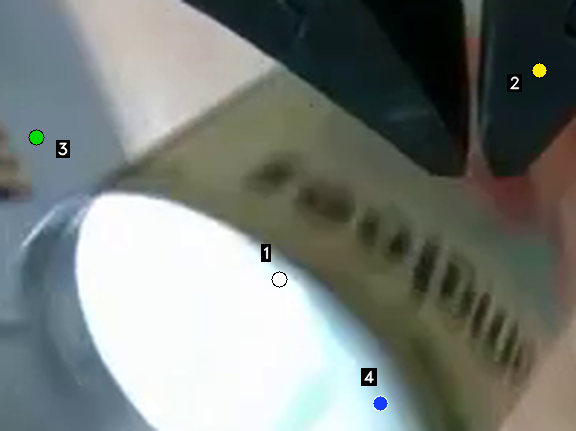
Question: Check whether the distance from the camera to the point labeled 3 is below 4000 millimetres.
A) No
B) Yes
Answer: B)

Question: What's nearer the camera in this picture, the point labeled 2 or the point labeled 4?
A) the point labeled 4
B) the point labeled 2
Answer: B)

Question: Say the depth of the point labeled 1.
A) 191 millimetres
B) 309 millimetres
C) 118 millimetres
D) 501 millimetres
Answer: C)

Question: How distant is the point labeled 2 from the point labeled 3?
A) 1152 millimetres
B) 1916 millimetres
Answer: B)

